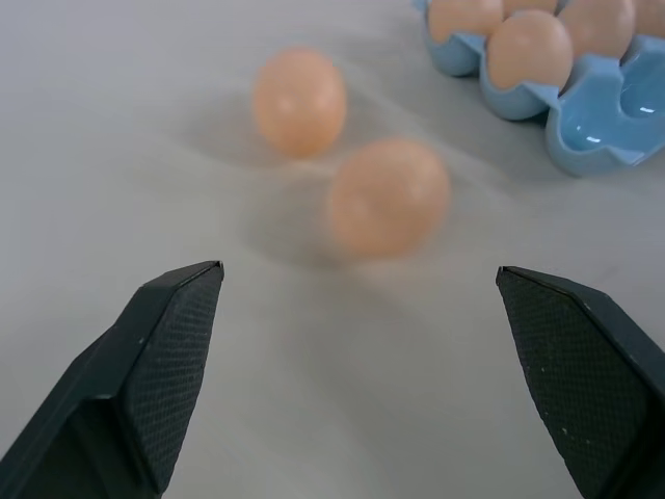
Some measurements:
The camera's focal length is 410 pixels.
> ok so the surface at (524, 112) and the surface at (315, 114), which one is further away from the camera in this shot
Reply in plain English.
The surface at (524, 112) is farther.
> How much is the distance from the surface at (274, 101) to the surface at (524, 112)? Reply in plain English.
It comes to 12.5 cm.
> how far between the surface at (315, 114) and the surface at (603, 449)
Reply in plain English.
Around 14.2 cm.
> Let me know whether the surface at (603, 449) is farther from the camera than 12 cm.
nope
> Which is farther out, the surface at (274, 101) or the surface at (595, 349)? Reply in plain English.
The surface at (274, 101) sits farther back.
